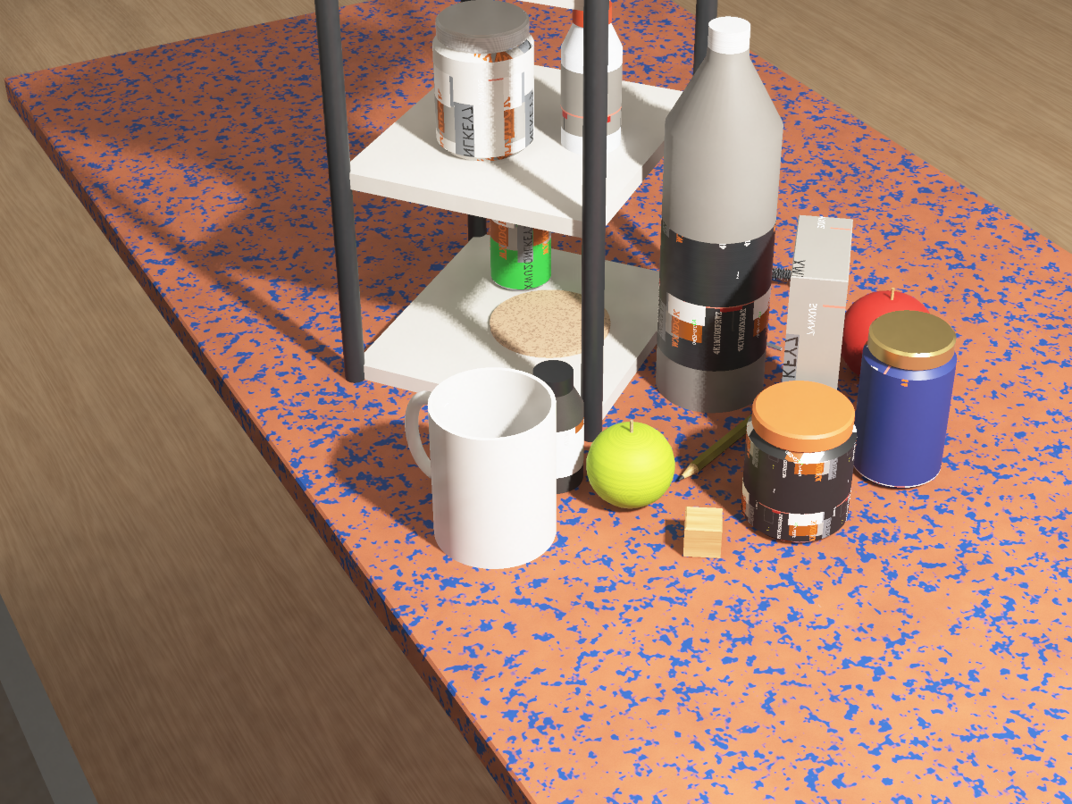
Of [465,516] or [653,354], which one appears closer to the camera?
[465,516]

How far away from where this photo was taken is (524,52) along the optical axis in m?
1.365

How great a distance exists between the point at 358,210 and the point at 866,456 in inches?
23.65

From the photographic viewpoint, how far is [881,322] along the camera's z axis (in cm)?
133.5

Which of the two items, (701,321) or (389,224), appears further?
(389,224)

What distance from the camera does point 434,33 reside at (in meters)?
2.075

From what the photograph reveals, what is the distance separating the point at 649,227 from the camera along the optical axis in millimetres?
1702

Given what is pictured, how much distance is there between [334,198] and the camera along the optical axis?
1397 mm

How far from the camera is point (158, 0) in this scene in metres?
3.858

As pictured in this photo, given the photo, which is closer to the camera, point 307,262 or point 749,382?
point 749,382

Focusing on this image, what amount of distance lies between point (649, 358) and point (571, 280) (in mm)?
124

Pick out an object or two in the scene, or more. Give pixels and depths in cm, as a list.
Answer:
- bottle [717, 230]: 135.9 cm
- coaster [541, 323]: 153.2 cm

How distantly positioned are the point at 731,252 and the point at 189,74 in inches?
33.37

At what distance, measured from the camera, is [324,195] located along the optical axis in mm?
1759

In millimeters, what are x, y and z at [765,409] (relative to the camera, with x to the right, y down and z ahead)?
(162, 5, 1290)

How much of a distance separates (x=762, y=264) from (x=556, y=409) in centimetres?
20.3

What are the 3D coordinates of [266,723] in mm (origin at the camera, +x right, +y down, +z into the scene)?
(-310, 369, 2093)

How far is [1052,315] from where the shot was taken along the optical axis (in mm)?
1569
